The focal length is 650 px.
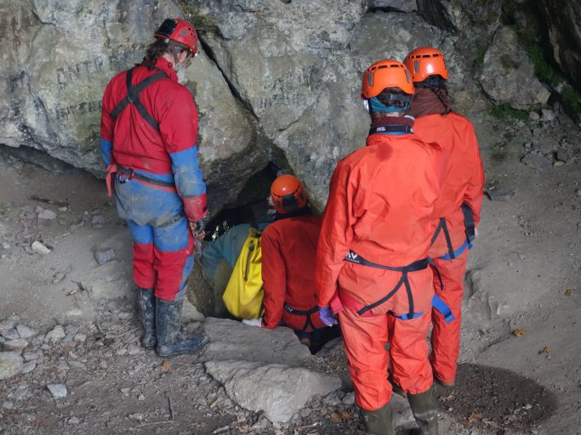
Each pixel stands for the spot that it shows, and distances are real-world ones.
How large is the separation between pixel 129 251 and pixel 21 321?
1.10m

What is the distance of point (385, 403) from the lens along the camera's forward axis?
3.73 metres

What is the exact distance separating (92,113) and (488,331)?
3.90 meters

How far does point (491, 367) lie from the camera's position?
187 inches

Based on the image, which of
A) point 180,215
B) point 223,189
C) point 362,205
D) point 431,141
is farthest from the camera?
point 223,189

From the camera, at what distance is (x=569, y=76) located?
688 centimetres

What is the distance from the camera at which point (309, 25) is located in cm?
634

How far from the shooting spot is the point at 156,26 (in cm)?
584

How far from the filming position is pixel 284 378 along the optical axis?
14.3 feet

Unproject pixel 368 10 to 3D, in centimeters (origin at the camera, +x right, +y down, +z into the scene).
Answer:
(84, -223, 699)

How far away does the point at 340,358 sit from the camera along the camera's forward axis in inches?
193

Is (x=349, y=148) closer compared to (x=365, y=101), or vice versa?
(x=365, y=101)

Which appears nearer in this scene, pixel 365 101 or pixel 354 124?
pixel 365 101

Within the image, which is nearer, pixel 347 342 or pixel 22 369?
pixel 347 342

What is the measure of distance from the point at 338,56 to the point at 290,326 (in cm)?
282

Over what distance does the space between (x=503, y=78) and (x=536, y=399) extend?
4.06 metres

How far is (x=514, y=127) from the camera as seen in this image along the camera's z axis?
23.6 feet

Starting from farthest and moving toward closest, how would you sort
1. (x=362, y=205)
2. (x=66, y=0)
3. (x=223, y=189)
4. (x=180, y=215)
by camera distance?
(x=223, y=189), (x=66, y=0), (x=180, y=215), (x=362, y=205)

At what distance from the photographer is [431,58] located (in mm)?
4140

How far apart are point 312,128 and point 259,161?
0.65 meters

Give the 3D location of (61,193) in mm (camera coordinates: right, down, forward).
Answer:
(-2309, -245, 6583)

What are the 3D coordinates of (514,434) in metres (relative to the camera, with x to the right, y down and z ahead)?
(1.38, 1.34, 3.99)

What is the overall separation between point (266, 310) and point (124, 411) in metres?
1.48
